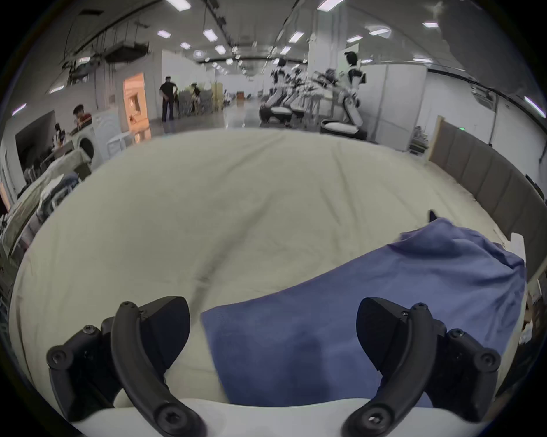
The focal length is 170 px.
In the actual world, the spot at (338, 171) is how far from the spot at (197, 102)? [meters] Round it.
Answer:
The spot at (197, 102) lies at a distance from the spot at (338, 171) of about 6.88 m.
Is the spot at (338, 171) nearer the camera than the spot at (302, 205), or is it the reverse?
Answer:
The nearer to the camera, of the spot at (338, 171) and the spot at (302, 205), is the spot at (302, 205).
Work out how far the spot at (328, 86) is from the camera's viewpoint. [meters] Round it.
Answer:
The spot at (328, 86) lies at roughly 1.94 m from the camera.
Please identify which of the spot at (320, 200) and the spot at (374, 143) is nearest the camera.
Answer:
Comparing the spot at (320, 200) and the spot at (374, 143), the smaller distance from the camera belongs to the spot at (320, 200).
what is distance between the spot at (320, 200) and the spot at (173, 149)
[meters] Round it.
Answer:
The spot at (320, 200) and the spot at (173, 149) are 0.53 m apart.
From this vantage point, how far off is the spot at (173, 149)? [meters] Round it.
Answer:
In camera coordinates, the spot at (173, 149) has a depth of 0.49 m.
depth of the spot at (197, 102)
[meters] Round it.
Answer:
The distance between the lens and the spot at (197, 102) is 4.83 m.
